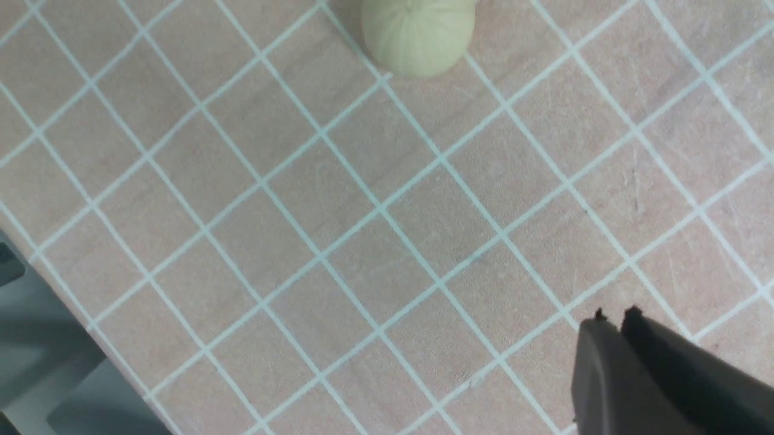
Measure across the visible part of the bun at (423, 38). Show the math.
Actual size ~ 4.9 cm
Opposite edges: (363, 38), (471, 38)
Size in pixels = 471 - 363 = 108 px
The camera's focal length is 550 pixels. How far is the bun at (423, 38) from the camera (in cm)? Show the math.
Depth = focal length * actual size / size in pixels = 550 * 4.9 / 108 = 25.0 cm
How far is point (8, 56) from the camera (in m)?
0.296
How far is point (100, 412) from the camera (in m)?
0.314
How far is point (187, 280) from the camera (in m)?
0.293
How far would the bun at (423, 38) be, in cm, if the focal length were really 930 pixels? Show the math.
Depth = focal length * actual size / size in pixels = 930 * 4.9 / 108 = 42.2 cm
